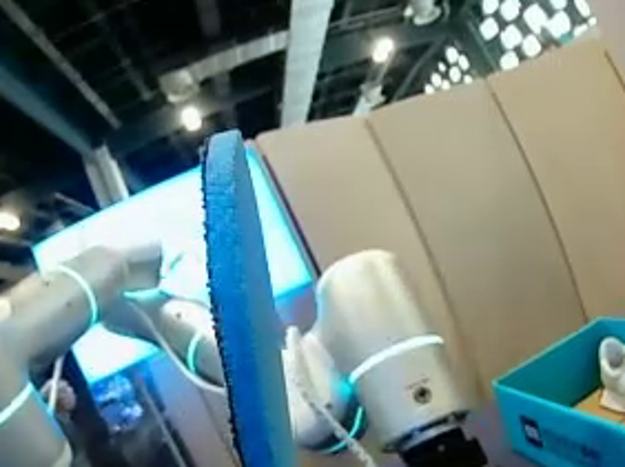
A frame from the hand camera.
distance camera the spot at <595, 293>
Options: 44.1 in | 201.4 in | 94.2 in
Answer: 94.2 in
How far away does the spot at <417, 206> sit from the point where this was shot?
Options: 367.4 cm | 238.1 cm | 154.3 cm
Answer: 238.1 cm
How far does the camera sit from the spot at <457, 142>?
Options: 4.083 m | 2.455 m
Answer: 2.455 m
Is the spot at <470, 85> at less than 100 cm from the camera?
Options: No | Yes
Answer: No
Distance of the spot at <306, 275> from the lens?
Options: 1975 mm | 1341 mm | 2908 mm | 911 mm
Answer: 1975 mm
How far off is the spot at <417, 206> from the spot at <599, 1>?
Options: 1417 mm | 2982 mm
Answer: 1417 mm
